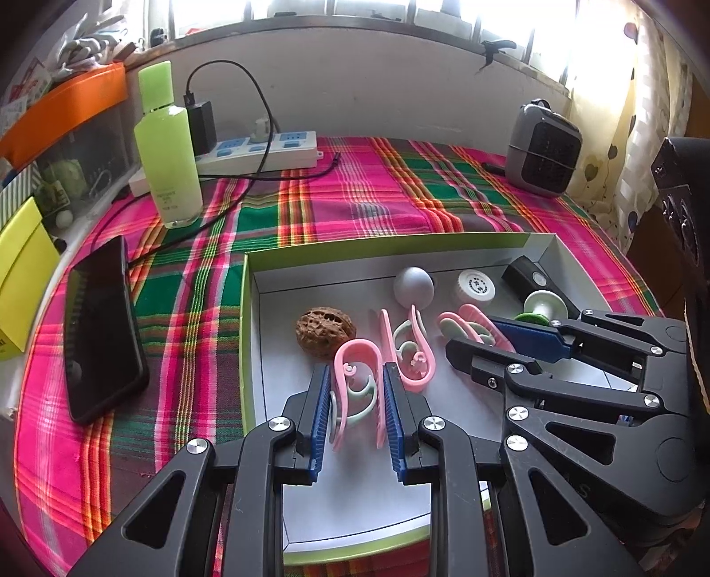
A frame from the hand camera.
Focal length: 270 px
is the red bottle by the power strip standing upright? The bottle by the power strip is upright, but it's light green, not red.
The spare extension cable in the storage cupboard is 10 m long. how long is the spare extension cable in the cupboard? The spare extension cable is 10 m long.
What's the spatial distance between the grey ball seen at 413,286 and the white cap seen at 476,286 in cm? around 4.3 cm
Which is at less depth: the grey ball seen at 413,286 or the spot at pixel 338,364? the spot at pixel 338,364
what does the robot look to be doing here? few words Picking up a pink looped item
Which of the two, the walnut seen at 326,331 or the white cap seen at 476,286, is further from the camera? the white cap
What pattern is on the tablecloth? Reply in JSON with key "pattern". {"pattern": "plaid"}
